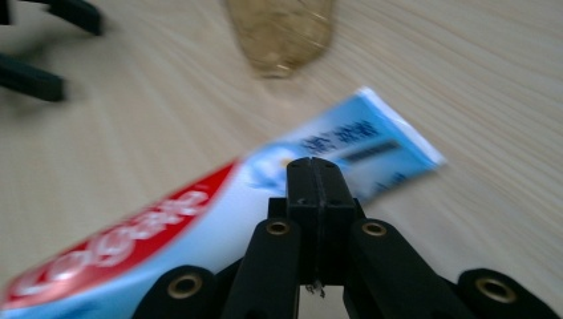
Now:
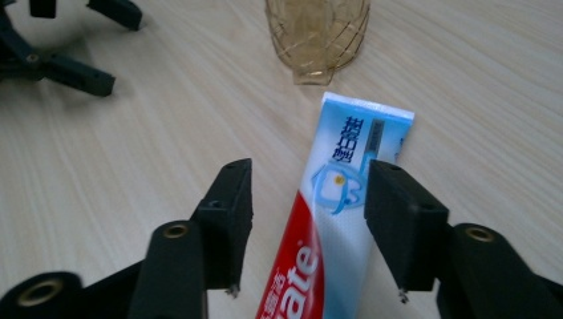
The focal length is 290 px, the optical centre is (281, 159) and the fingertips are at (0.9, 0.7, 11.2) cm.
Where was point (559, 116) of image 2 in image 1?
[556, 102]
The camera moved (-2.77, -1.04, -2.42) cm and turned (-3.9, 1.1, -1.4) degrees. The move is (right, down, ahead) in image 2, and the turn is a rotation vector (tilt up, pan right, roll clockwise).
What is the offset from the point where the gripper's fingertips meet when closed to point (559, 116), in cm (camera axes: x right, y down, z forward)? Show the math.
Match in image 1: (556, 102)
Lens distortion: small
Corrected for the turn = (556, 102) rotated by (3.9, -1.1, 1.4) degrees = (551, 89)
Shift in y = 89 − 116 = -27 px
Pixels from centre = 89 − 159 = -70 px
Depth = (focal length × move down − pixels from centre × move ahead) ÷ shift = (290 × (-1.04) − (-70) × (-2.42)) ÷ (-27) = (-301.6 − 169.4) ÷ (-27) = -471 ÷ (-27) = 17.4 cm
Right of the camera ≈ 16.9 cm
Down from the camera ≈ -2.6 cm
From the fingertips = (right, down, depth) − fingertips = (16.9, -2.6, 17.4) − (0.9, 0.7, 11.2) = (16.0, -3.3, 6.2) cm
Between the fingers? no
